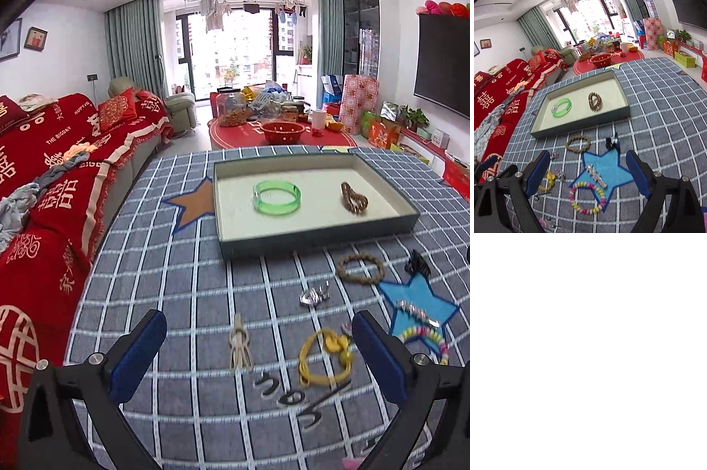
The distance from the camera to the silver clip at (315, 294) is 20.7 centimetres.
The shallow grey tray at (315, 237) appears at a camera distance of 24.5 centimetres.
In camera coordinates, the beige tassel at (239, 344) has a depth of 18.0 centimetres.
